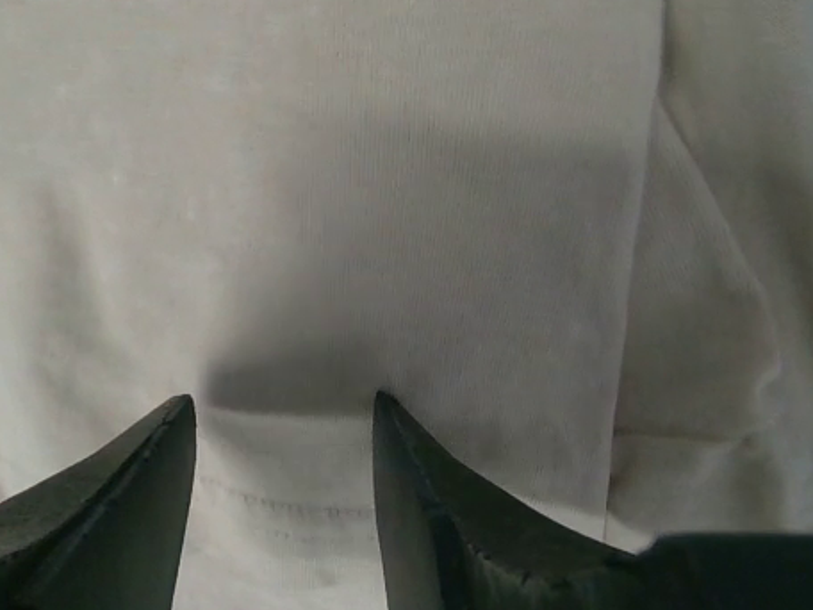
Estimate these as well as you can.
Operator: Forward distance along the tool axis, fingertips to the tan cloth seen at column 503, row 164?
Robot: Approx. 13 mm.
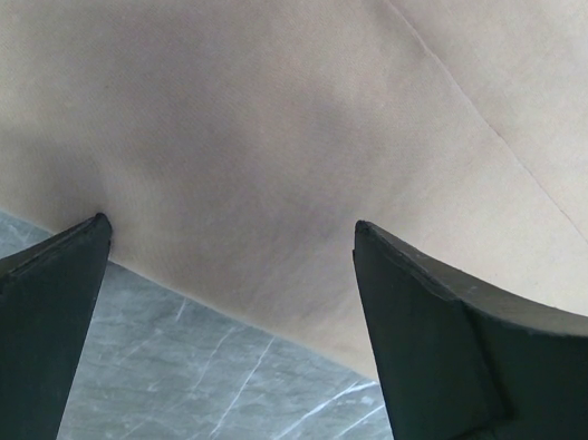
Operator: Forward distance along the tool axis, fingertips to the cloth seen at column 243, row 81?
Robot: Approx. 32 mm.
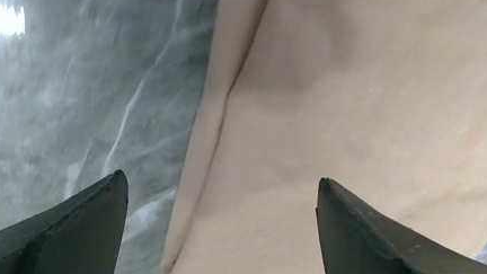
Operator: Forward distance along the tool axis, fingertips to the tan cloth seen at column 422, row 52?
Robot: Approx. 86 mm.
